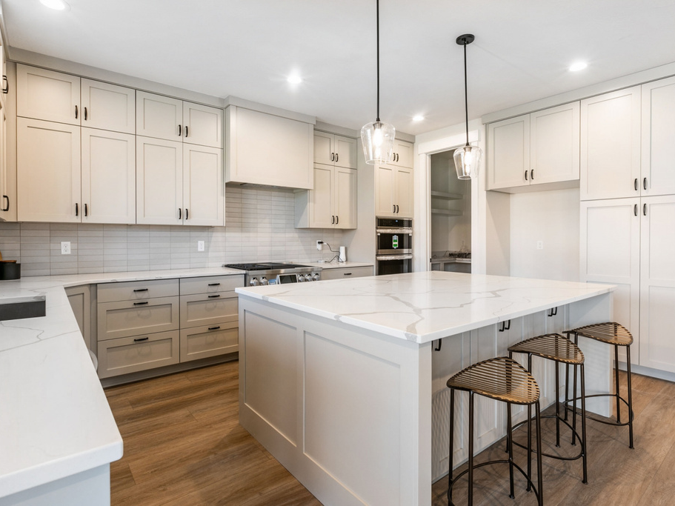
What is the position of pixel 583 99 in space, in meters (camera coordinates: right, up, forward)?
(2.21, 1.38, 3.48)

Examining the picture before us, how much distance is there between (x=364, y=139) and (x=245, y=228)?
2.32 meters

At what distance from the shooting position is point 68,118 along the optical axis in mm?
2933

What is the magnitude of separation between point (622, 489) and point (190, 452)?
6.92 feet

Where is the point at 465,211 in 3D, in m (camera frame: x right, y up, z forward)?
(1.90, 0.62, 5.74)

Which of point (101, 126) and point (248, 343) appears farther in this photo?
point (101, 126)

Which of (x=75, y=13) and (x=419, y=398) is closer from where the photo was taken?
(x=419, y=398)

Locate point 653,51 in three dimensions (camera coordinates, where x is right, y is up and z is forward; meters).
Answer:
(2.28, 1.46, 2.80)

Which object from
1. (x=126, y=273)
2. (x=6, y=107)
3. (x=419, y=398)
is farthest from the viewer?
(x=126, y=273)

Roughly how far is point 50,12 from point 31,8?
0.28 feet

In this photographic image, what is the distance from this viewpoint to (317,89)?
3440mm

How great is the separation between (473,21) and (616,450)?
8.54 feet

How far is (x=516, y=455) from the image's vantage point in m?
2.05

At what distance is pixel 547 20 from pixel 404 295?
6.37ft

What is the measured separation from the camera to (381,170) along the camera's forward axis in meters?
4.59

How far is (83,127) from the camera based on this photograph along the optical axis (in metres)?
2.99

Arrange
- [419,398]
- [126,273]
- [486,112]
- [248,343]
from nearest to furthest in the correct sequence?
[419,398], [248,343], [126,273], [486,112]

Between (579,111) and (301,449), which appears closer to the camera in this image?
(301,449)

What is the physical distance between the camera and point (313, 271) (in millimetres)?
3948

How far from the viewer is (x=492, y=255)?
432 cm

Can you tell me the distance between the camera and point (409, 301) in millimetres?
1840

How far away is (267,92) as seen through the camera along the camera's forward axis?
138 inches

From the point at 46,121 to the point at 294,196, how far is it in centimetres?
238
